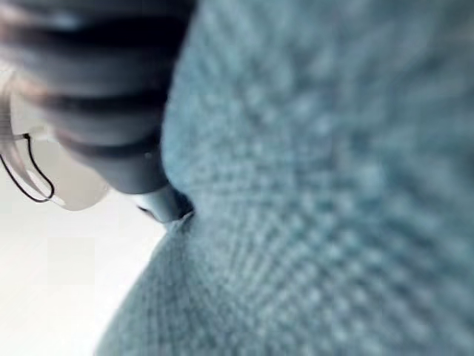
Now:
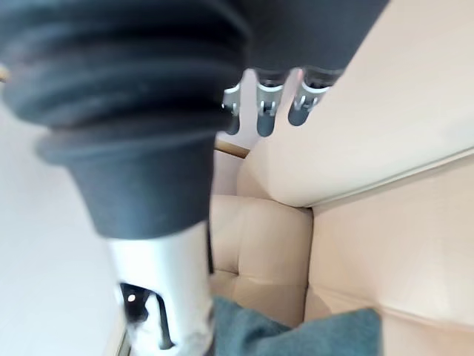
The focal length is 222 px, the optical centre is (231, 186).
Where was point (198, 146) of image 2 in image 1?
on the gripper
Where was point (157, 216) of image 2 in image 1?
moved
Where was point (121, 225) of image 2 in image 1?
moved
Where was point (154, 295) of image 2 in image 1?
moved
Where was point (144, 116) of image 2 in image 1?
moved
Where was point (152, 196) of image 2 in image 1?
moved
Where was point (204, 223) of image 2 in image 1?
on the gripper
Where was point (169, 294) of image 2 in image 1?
moved
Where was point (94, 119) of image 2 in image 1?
moved
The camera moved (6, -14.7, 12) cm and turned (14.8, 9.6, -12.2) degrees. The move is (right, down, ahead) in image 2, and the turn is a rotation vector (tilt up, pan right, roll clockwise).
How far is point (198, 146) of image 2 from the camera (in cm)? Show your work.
Match in image 1: it moves with the camera, so can't triangulate
Depth by eye ≈ 6.2 cm
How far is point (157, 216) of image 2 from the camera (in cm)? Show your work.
Match in image 1: it moved, so can't triangulate
Depth by eye ≈ 6.3 cm
